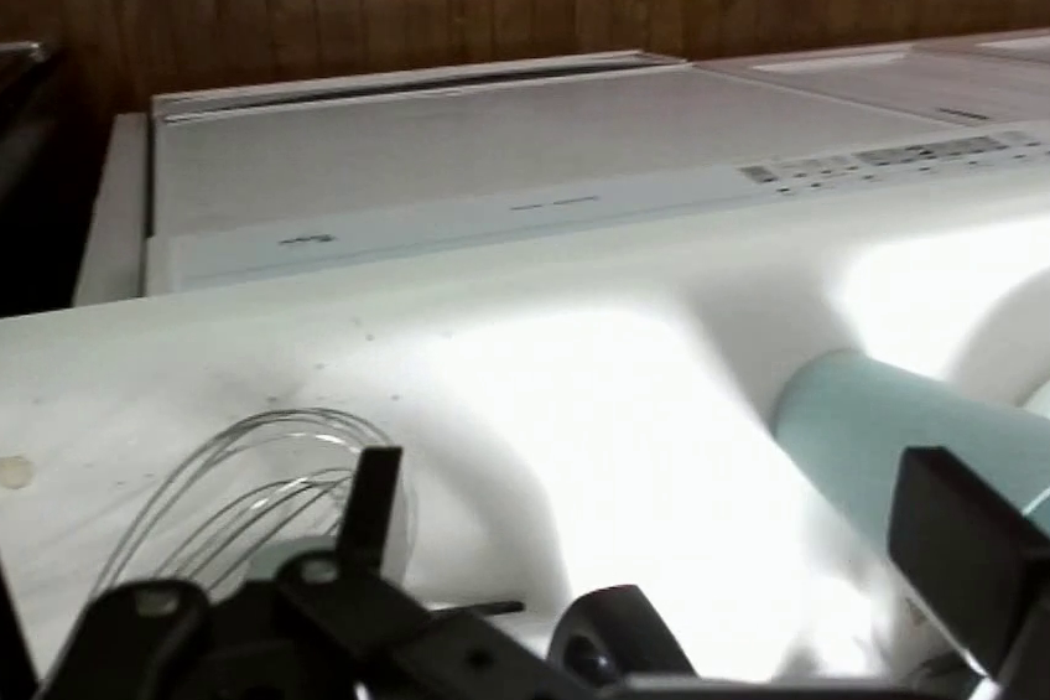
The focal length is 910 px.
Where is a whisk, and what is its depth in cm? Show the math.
Pixel: (311, 441)
Opposite edges: (95, 583), (377, 427)
Span in pixels = √((377 - 95)² + (583 - 427)²) = 322 px
Physical span ≈ 11.5 cm
Distance = focal length · physical span / span in pixels = 910 · 11.5 / 322 = 32.5 cm
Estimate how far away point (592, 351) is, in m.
0.360
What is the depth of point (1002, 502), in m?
0.134
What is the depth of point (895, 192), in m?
0.402
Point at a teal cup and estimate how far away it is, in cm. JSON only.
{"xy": [862, 410], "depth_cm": 36.1}
